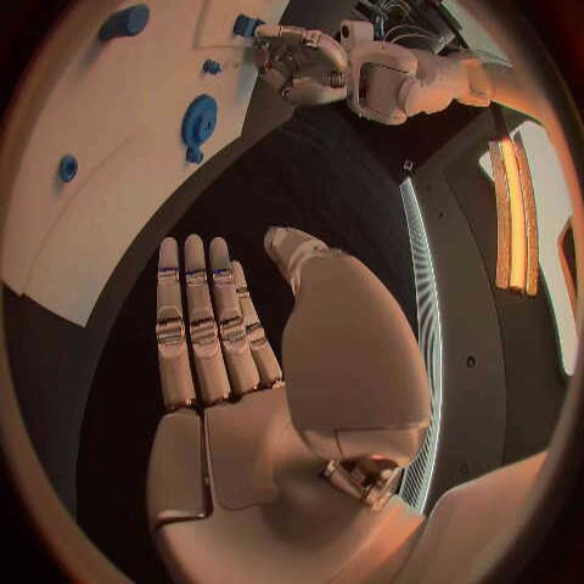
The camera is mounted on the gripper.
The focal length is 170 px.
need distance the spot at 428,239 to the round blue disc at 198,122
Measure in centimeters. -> 201.9 centimeters
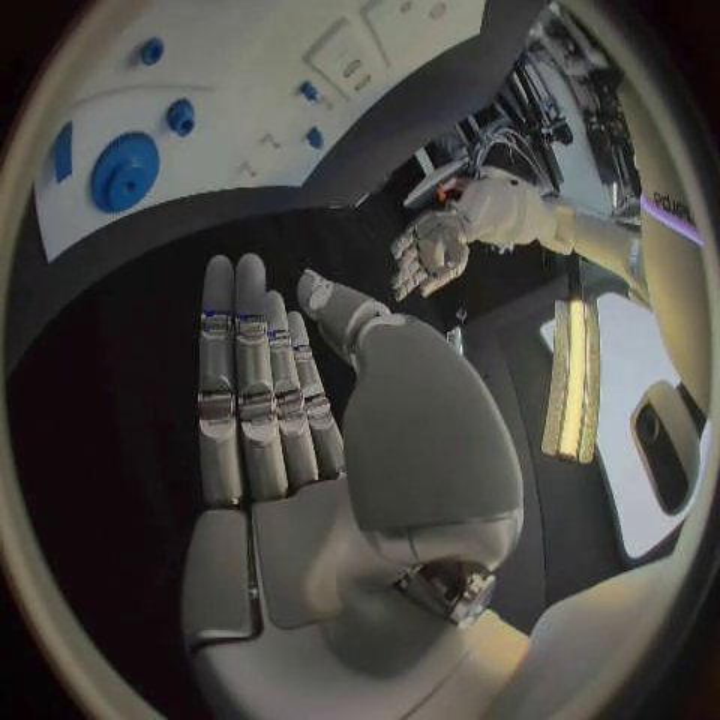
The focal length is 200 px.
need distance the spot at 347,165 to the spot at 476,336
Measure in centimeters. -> 245.4 centimeters
